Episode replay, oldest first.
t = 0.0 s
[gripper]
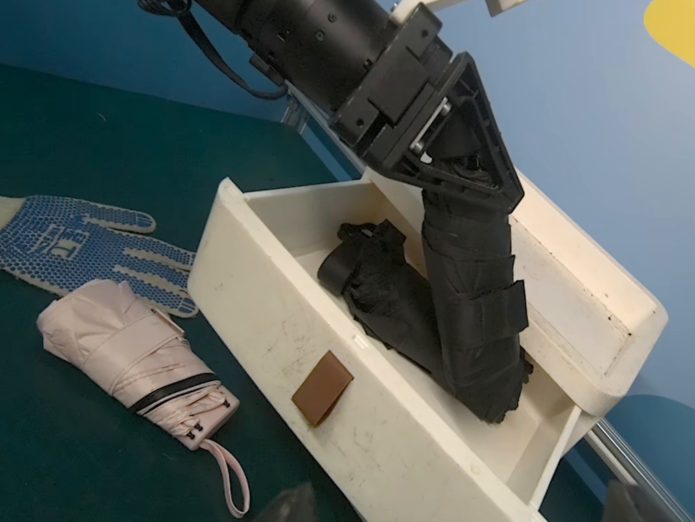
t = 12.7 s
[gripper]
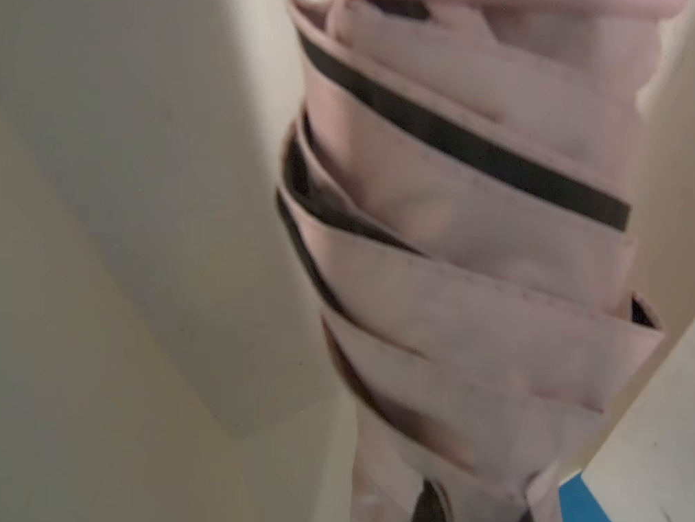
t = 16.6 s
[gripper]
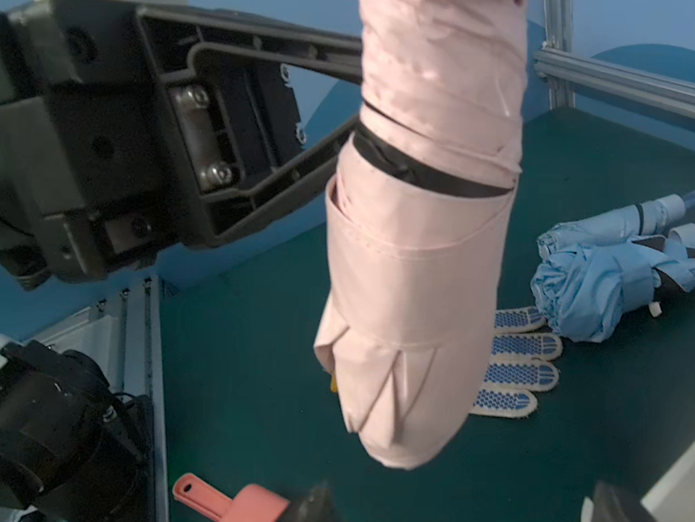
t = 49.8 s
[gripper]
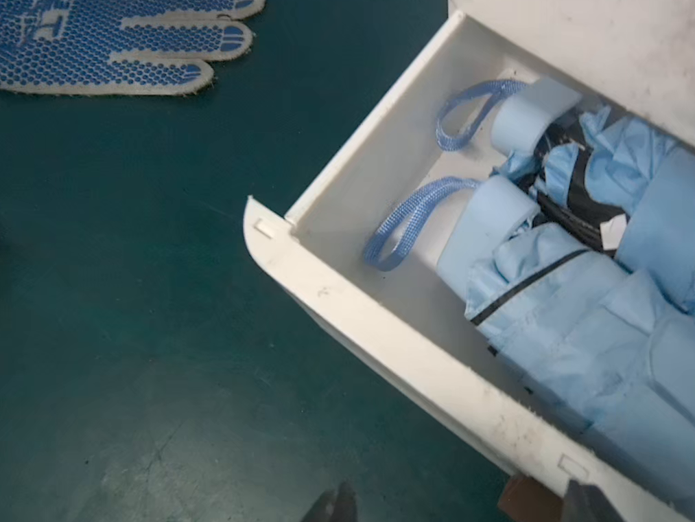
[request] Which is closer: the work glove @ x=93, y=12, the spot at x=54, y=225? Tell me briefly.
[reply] The spot at x=54, y=225, it seems.
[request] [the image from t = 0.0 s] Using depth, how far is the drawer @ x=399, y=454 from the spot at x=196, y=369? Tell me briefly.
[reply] roughly 24.5 centimeters
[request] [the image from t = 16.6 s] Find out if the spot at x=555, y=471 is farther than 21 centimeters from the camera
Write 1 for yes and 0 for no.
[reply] 1
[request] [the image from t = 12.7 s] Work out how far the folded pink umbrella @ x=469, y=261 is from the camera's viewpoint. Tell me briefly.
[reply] I'd say 6.4 centimeters.
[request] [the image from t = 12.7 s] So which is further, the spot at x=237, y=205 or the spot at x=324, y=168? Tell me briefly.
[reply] The spot at x=237, y=205, by depth.
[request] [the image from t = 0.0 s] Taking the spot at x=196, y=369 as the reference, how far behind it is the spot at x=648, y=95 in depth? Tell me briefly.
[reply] Around 10.0 centimeters, I think.
